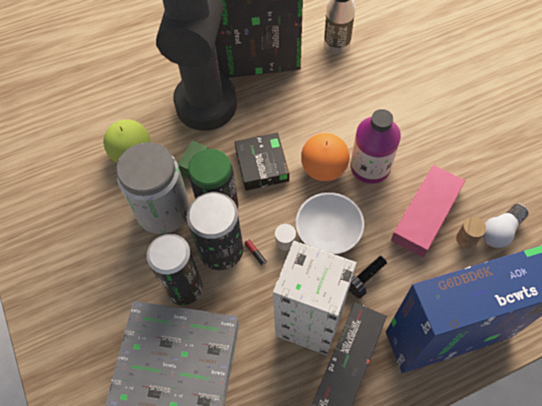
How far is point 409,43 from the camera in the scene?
1.03 metres

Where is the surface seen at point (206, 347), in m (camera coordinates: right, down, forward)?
(-0.084, 0.188, 0.760)

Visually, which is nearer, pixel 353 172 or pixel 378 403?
pixel 378 403

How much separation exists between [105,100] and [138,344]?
43.8 centimetres

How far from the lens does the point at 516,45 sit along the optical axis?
1.02 meters

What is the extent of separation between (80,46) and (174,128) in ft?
0.84

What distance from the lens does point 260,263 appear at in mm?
839

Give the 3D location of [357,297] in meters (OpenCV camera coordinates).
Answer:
(0.120, 0.131, 0.810)

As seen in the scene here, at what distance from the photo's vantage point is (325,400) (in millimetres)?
722

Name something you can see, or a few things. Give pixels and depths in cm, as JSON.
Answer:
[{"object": "box", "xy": [467, 309], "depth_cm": 61.0}, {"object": "bolt", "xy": [365, 277], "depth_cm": 80.8}]

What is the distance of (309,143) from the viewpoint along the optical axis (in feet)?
2.85

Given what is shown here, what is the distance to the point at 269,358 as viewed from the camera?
784 mm

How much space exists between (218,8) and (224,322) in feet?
1.42

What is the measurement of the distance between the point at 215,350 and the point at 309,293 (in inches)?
7.64

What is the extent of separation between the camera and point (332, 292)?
2.072 ft

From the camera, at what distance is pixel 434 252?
0.85m

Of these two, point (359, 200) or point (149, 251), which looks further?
point (359, 200)

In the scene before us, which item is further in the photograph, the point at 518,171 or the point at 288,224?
the point at 518,171
